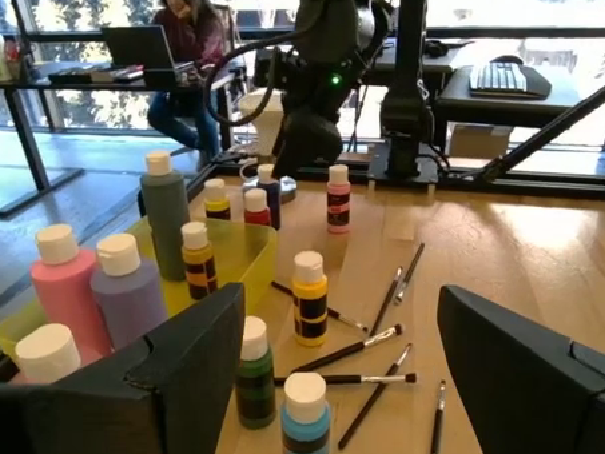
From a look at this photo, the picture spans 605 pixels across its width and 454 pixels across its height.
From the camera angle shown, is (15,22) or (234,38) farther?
(15,22)

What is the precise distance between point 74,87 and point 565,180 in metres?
2.13

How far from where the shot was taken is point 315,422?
282 millimetres

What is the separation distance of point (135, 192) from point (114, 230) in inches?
19.35

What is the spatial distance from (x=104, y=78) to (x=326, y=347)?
2042mm

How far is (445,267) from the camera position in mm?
570

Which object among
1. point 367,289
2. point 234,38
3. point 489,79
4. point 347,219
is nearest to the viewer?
point 367,289

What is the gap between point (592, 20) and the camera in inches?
114.39

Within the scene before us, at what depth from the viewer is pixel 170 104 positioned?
8.480 feet

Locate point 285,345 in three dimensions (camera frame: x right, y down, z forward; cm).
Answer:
(-1.8, 12.4, 45.4)

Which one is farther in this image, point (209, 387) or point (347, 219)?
point (347, 219)

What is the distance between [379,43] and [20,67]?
2329 millimetres

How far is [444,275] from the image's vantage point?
0.56 m

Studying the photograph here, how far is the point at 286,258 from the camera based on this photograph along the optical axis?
60.1cm

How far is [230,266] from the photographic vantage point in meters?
0.57

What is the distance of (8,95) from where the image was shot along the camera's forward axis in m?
2.45

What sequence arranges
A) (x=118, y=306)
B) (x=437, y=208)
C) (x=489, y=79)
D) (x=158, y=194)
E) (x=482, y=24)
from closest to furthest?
(x=118, y=306)
(x=158, y=194)
(x=437, y=208)
(x=489, y=79)
(x=482, y=24)

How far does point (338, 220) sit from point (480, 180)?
0.30 metres

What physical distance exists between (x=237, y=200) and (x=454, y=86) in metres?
0.78

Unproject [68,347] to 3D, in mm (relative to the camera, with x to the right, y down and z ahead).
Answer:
(-127, 66, 233)

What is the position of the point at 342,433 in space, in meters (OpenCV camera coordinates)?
(0.034, 0.173, 0.361)

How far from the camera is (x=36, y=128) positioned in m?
3.82

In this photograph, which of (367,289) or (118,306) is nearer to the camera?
(118,306)
